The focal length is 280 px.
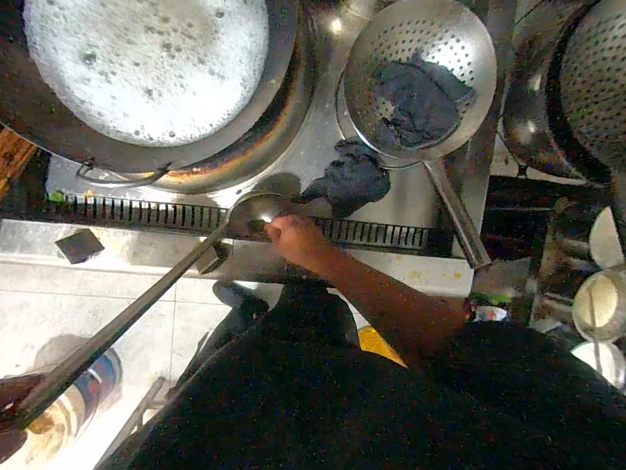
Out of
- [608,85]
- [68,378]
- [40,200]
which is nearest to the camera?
[68,378]

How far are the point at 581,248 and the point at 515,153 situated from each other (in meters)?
0.210

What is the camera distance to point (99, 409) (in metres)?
1.149

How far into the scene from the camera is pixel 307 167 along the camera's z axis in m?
0.563

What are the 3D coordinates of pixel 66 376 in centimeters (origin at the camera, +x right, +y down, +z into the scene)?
(-24.7, 14.2, 28.5)

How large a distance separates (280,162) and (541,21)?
1.697 feet

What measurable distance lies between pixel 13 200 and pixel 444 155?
74.1 centimetres

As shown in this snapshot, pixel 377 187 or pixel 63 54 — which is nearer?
pixel 63 54

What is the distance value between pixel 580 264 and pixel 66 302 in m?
1.718

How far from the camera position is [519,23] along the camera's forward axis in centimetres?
51.9

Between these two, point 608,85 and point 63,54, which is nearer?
point 63,54

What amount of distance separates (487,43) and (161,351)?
1.503 metres

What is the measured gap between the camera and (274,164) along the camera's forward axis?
55.4cm

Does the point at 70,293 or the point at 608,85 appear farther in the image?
the point at 70,293

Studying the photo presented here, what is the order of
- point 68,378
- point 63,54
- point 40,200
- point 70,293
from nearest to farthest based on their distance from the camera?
point 68,378 < point 63,54 < point 40,200 < point 70,293

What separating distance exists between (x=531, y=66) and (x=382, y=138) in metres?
0.276

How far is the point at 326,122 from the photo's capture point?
55.3 cm

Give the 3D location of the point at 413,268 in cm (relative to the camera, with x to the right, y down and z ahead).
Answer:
(19.0, 6.4, 53.9)

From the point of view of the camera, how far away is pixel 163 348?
4.158ft

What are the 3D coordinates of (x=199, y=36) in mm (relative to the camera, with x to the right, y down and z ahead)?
(-161, -282, 403)

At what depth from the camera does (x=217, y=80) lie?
410 millimetres

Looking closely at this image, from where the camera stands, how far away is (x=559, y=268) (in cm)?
55.4

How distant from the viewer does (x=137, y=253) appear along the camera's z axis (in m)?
0.476
